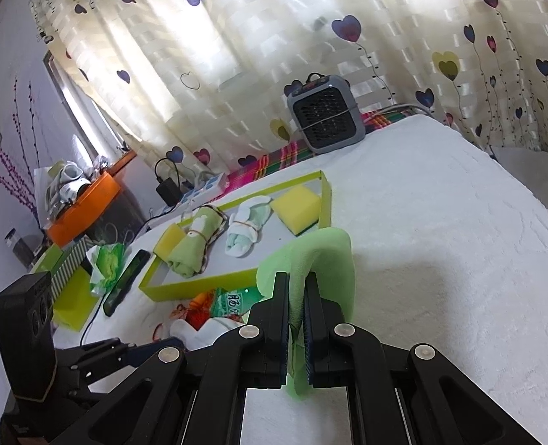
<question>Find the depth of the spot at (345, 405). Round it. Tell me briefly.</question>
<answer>0.14 meters from the camera.</answer>
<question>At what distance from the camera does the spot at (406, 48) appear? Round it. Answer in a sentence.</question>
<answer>It's about 0.38 meters away.</answer>
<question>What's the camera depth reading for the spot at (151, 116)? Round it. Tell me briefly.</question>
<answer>Looks like 0.57 meters.</answer>
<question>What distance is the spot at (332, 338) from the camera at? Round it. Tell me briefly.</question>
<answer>About 0.07 meters.</answer>
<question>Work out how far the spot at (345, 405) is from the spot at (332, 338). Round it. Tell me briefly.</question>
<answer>About 0.11 meters, straight-line.</answer>
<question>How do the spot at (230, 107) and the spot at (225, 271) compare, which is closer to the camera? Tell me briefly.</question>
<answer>The spot at (225, 271).</answer>
